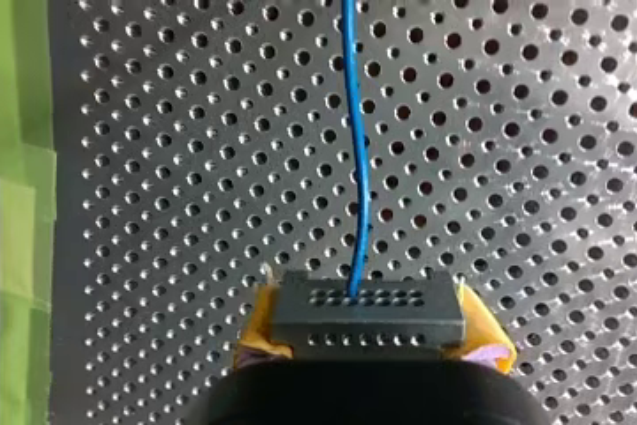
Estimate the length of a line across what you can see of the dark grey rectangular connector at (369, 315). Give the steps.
Actual span ≈ 4.0 cm
Endpoints: (273, 314), (462, 317)
Span in pixels = √((462 - 273)² + (317 - 314)²) = 189 px
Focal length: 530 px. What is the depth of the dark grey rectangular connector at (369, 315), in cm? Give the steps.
Depth = focal length · actual span / span in pixels = 530 · 4.0 / 189 = 11.2 cm
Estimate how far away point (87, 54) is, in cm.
31.5
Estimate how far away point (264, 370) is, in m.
0.083
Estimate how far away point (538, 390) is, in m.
0.335
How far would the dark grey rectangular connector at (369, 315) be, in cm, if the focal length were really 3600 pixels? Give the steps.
Depth = focal length · actual span / span in pixels = 3600 · 4.0 / 189 = 76.2 cm
